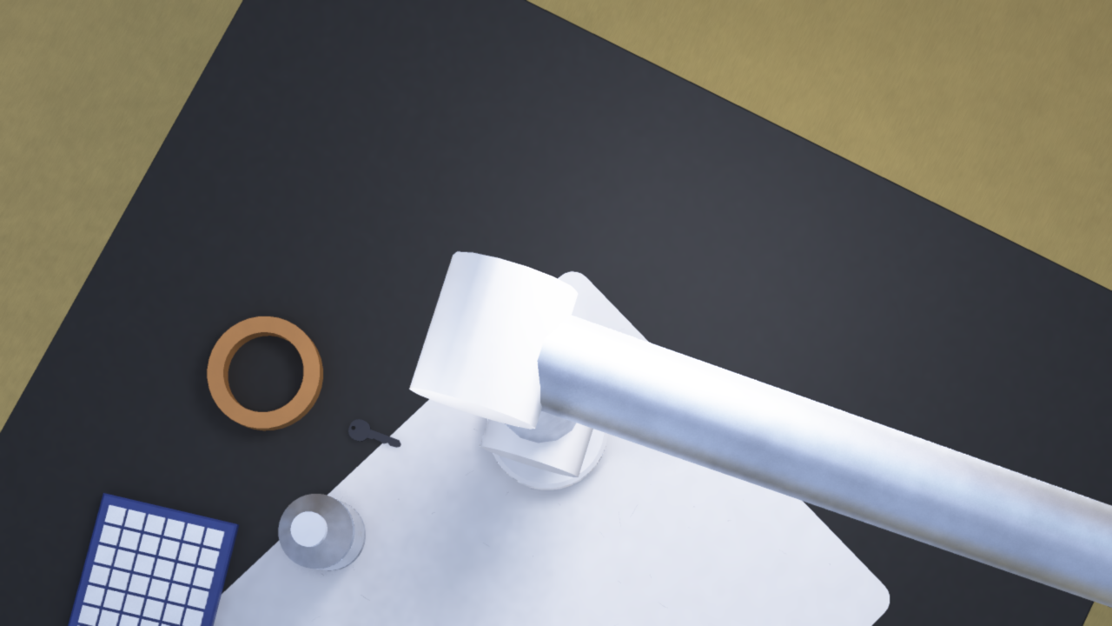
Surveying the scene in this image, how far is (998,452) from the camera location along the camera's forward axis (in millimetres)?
1761

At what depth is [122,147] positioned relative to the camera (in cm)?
244.8

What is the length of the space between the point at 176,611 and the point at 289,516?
0.584 feet

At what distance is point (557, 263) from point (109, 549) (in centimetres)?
49.9

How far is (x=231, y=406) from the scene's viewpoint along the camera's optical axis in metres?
1.749

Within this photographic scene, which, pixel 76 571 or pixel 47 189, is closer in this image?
pixel 76 571

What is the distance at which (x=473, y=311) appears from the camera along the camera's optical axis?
3.908ft

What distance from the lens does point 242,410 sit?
5.736ft

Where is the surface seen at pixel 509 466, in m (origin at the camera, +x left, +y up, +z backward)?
(0.043, -0.142, -1.727)

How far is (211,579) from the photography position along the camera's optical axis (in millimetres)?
1731

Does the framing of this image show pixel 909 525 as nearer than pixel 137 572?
Yes

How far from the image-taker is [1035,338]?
177.8 centimetres

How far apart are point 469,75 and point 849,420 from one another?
71.0 cm

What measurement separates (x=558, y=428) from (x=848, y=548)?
0.404 m

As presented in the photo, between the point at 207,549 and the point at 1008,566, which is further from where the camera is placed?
the point at 207,549

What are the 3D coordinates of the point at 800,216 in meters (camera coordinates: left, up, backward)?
(-0.236, 0.093, -1.798)

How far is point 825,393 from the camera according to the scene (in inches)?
69.73
